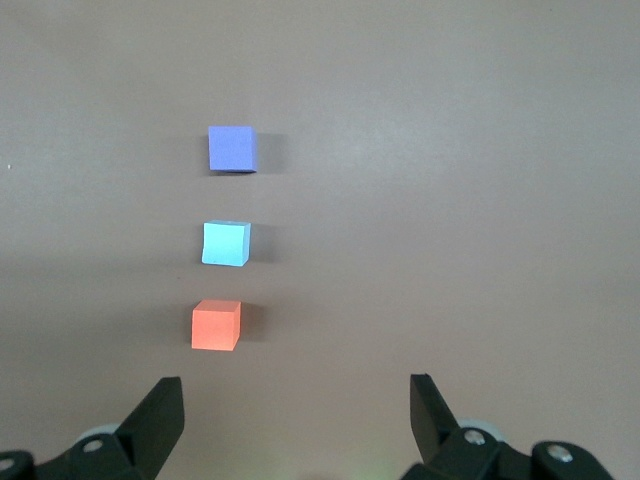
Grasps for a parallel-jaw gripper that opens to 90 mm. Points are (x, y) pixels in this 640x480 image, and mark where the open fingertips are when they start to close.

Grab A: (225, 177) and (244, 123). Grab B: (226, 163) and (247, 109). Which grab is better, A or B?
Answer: A

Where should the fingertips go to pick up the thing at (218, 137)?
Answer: [[207, 150], [263, 150]]

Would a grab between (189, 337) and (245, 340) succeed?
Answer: Yes

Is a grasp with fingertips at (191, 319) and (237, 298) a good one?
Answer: Yes

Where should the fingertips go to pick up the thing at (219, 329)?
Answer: [[191, 322], [243, 324]]

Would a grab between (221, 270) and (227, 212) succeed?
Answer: Yes

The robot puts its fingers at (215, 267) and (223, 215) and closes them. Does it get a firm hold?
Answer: Yes

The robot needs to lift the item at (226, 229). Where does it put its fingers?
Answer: [[201, 240], [253, 244]]

